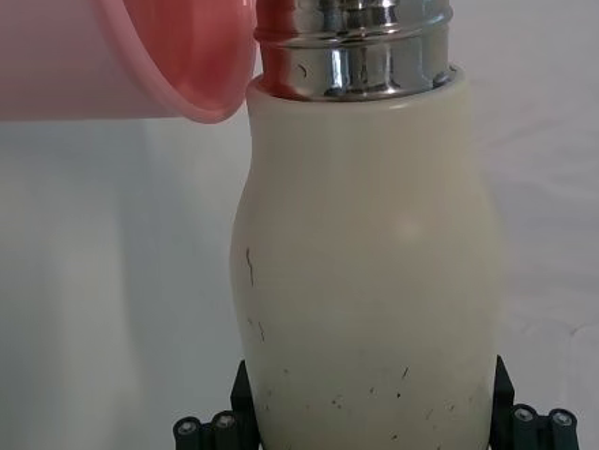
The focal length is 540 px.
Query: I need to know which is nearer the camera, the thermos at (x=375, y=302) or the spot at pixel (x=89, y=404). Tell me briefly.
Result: The thermos at (x=375, y=302) sits closer.
